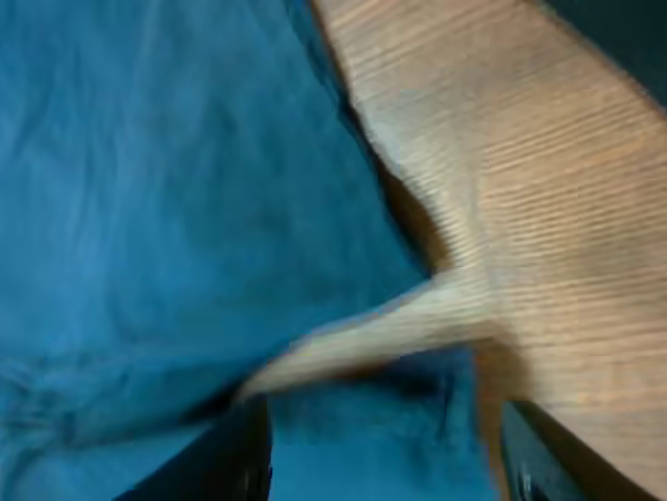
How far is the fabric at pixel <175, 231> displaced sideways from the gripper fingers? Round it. left 10 cm
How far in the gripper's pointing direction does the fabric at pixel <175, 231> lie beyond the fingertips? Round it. approximately 12 cm
